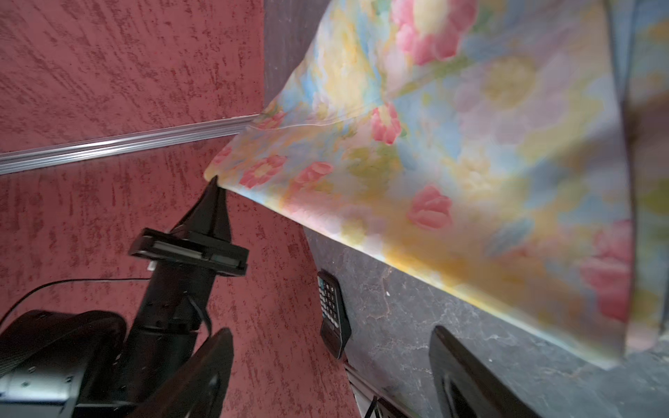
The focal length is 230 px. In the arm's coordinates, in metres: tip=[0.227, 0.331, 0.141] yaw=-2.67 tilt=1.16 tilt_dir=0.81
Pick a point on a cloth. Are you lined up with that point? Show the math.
Cloth: pixel (437, 141)
Spot straight below the gripper: (513, 243)
Offset right in the image ≈ -0.074 m
Offset up in the image ≈ 0.016 m
Image right, in the arm's axes = (cos(yaw), sin(yaw)) = (cos(-2.67), sin(-2.67)) = (-0.891, -0.454)
Image up, in the arm's axes = (-sin(yaw), cos(yaw)) = (0.454, -0.891)
Move = offset right * image right + offset up * image up = -0.074 * (-0.891, -0.454) + 0.016 * (0.454, -0.891) = (0.073, 0.019) m
New position = tip + move = (0.227, 0.331) + (0.073, 0.019) = (0.300, 0.350) m
Length of the move = sqrt(0.073^2 + 0.019^2) = 0.075 m
Lined up (within 0.02 m)? 0.075 >= 0.02, so no
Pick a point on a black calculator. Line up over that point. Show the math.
Black calculator: pixel (335, 327)
Spot straight below the gripper: (513, 243)
Offset right in the image ≈ -0.135 m
Offset up in the image ≈ -0.416 m
Image right, in the arm's axes = (cos(yaw), sin(yaw)) = (cos(-2.67), sin(-2.67)) = (-0.891, -0.454)
Image up, in the arm's axes = (-sin(yaw), cos(yaw)) = (0.454, -0.891)
Move = offset right * image right + offset up * image up = -0.135 * (-0.891, -0.454) + (-0.416) * (0.454, -0.891) = (-0.069, 0.432) m
New position = tip + move = (0.227, 0.331) + (-0.069, 0.432) = (0.158, 0.763) m
Length of the move = sqrt((-0.069)^2 + 0.432^2) = 0.437 m
Lined up already (within 0.02 m)? 0.437 >= 0.02, so no
